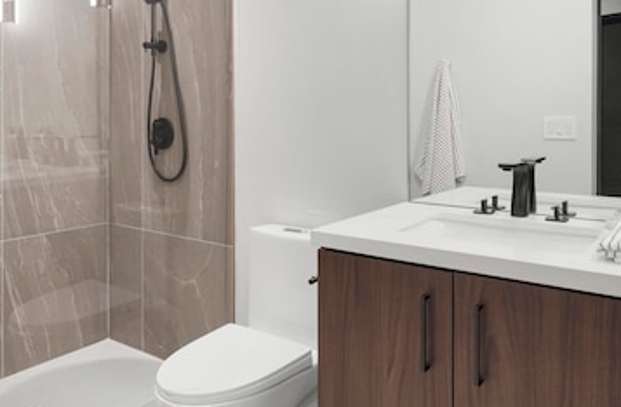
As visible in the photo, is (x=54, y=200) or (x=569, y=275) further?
(x=54, y=200)

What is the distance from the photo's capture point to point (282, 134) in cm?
210

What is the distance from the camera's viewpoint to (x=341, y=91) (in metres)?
1.94

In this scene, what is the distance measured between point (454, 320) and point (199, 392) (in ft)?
2.20

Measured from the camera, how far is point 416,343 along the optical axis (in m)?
1.28

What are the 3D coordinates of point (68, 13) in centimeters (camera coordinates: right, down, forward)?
(-85, -67, 201)

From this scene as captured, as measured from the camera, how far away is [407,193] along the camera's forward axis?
1868 millimetres

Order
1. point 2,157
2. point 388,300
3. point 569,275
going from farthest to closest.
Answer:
point 2,157
point 388,300
point 569,275

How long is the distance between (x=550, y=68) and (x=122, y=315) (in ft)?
5.82

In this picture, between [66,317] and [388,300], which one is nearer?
[388,300]

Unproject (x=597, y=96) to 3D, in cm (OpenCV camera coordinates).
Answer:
(74, -28, 152)

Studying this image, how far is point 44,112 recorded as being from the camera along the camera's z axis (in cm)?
201

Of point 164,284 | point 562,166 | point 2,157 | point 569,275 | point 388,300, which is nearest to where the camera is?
point 569,275

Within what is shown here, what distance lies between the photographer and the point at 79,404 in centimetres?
210

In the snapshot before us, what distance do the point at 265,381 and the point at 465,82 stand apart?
995 mm

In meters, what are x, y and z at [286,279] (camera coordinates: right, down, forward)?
(-0.08, 0.24, 1.91)

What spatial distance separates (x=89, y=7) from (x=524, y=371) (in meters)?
1.83

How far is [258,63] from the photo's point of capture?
2132 millimetres

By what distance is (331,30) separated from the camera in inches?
76.4

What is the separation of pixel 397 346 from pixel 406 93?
841 mm

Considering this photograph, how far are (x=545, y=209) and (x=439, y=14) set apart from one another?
0.64 metres

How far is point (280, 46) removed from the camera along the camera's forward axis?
2.07 m
